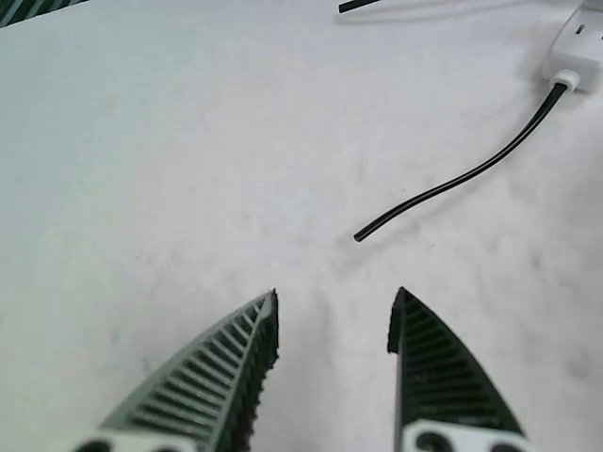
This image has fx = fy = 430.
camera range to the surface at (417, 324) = 107 mm
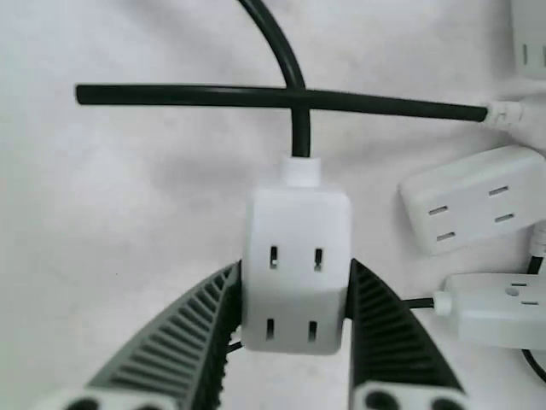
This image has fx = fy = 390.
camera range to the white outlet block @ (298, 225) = 102 mm
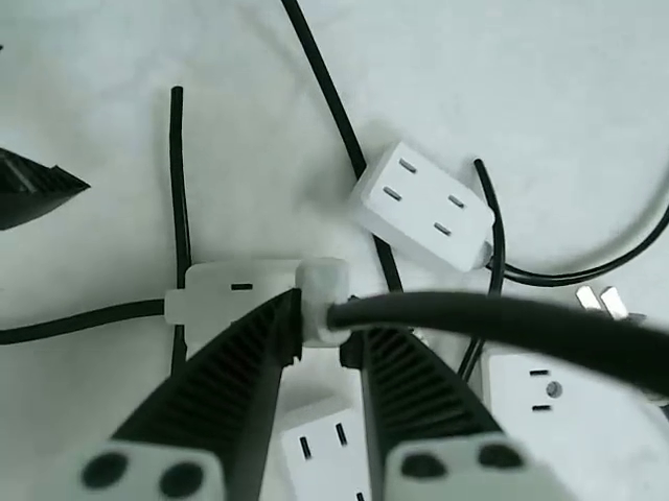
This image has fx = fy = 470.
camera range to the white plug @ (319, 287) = 122 mm
